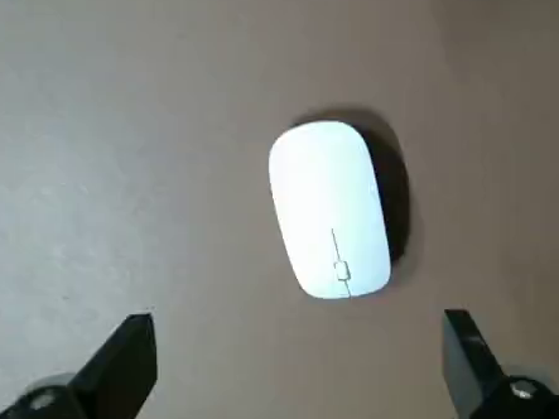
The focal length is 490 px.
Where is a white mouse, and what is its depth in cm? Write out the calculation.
Pixel: (321, 164)
Opposite edges: (279, 221), (379, 199)
Span in the image = √((379 − 279)² + (221 − 199)²) = 102 px
True span ≈ 5.7 cm
Depth = focal length × true span / span in the image = 490 × 5.7 / 102 = 27.4 cm
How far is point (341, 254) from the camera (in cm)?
27.9
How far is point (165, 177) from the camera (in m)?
0.288
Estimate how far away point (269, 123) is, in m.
0.276
